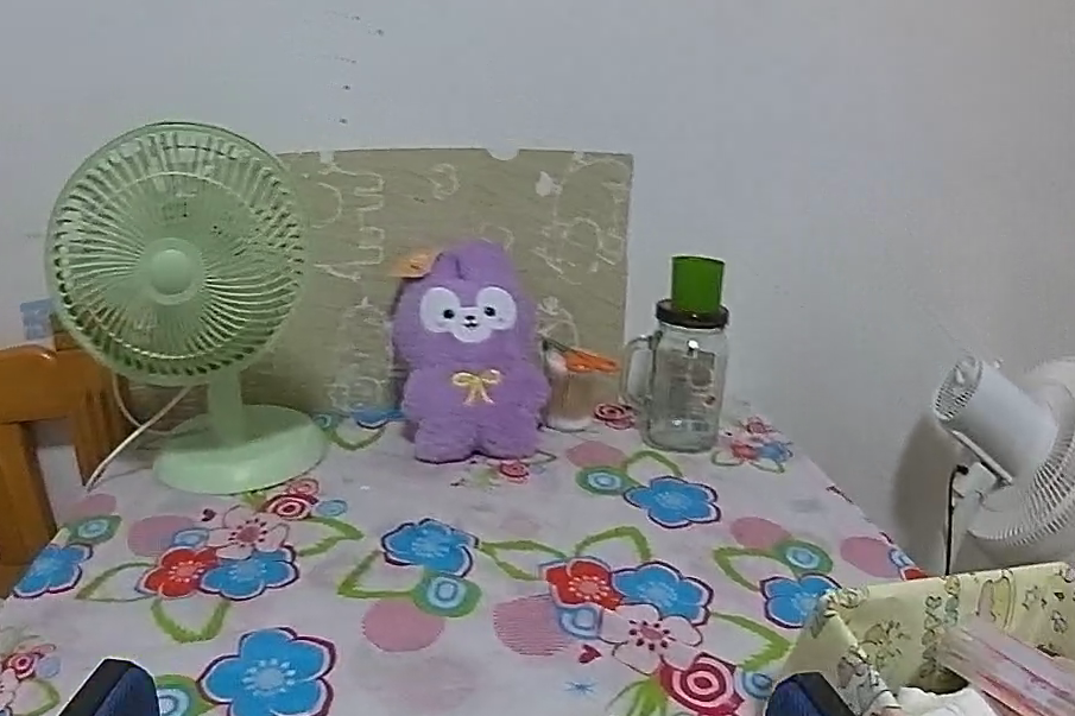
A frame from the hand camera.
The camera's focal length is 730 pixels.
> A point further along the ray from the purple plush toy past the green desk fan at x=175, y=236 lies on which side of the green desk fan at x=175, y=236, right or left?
left
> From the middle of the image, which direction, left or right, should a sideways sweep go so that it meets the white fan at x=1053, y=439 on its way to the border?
right
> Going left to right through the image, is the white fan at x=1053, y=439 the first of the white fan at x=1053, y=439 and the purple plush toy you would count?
no
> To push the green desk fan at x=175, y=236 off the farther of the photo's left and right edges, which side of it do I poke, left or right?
left
